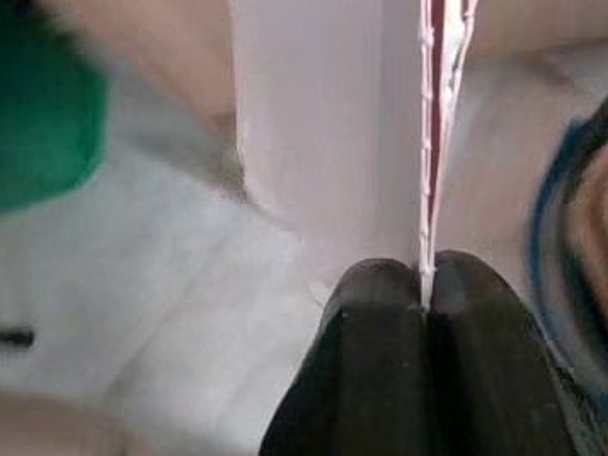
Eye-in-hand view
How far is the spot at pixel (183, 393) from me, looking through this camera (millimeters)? Roughly 781 mm.
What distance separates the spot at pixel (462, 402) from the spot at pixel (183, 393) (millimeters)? Roughly 752 mm.
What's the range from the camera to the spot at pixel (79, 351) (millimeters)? Roughly 830 mm.
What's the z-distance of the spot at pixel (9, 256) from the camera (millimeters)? Roughly 883 mm.
